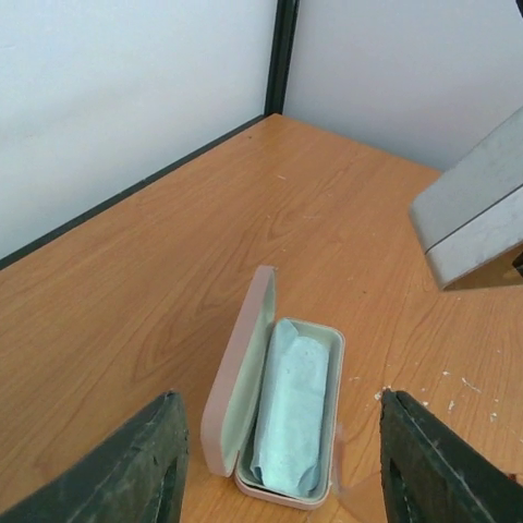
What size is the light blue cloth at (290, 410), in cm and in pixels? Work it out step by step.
Physical size ≈ 14.1 cm
Edge pixels: (283, 493), (297, 330)
Size in pixels = √((297 − 283)² + (493 − 330)²) = 164 px
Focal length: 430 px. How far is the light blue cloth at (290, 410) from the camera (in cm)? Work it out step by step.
Distance from the camera = focal length × physical size ÷ size in pixels = 430 × 14.1 ÷ 164 = 37.0 cm
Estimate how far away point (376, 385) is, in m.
0.389
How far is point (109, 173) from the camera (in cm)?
56.2
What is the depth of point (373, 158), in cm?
73.9
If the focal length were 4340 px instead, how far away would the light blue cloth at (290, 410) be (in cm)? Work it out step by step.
Distance from the camera = focal length × physical size ÷ size in pixels = 4340 × 14.1 ÷ 164 = 373.1 cm
